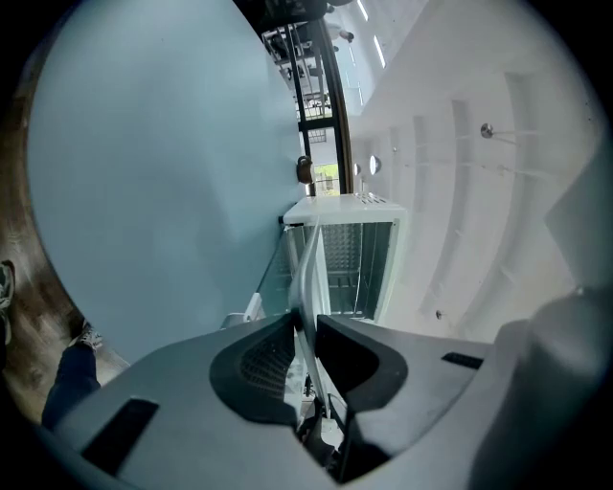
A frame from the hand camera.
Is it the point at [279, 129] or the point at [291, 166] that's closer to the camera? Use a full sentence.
Weighing the point at [279, 129] against the point at [291, 166] for camera distance, the nearer is the point at [279, 129].
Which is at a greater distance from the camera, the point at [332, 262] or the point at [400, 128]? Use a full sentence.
Measured from the camera, the farther of the point at [332, 262] and the point at [400, 128] is the point at [400, 128].
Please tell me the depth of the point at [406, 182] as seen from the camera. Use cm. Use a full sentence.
The camera sees the point at [406, 182] at a depth of 352.9 cm.
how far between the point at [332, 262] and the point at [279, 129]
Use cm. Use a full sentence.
The point at [332, 262] and the point at [279, 129] are 52.1 cm apart.
